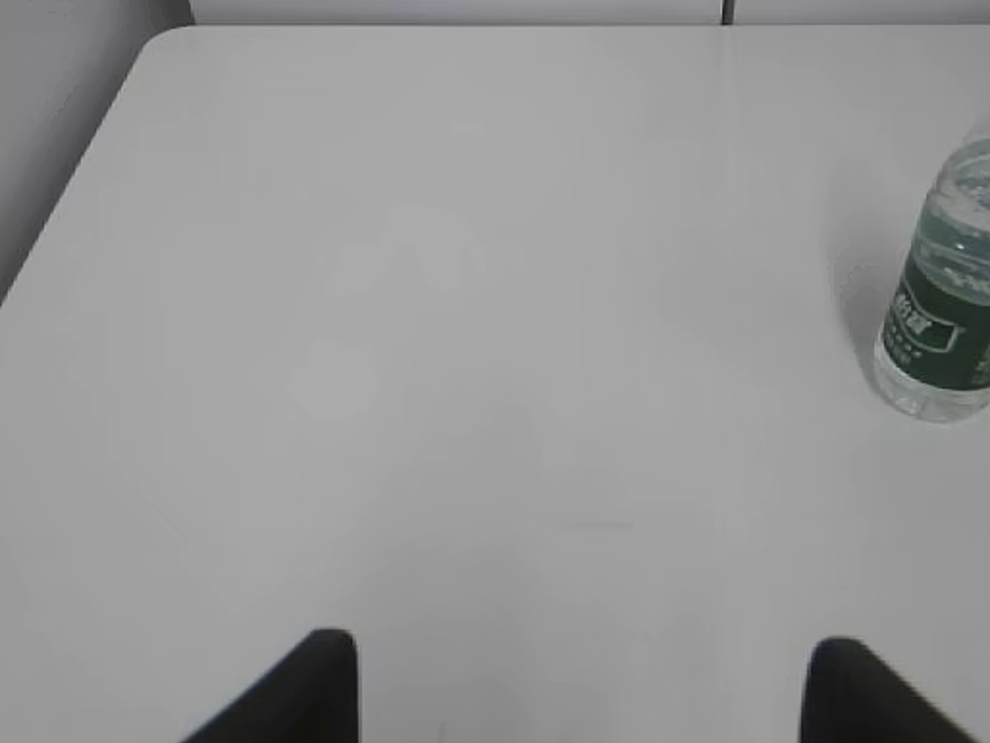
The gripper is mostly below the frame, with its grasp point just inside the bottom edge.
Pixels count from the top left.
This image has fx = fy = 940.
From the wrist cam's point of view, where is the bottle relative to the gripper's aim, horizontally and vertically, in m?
right 0.155, then up 0.004
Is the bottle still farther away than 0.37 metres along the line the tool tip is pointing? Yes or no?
no
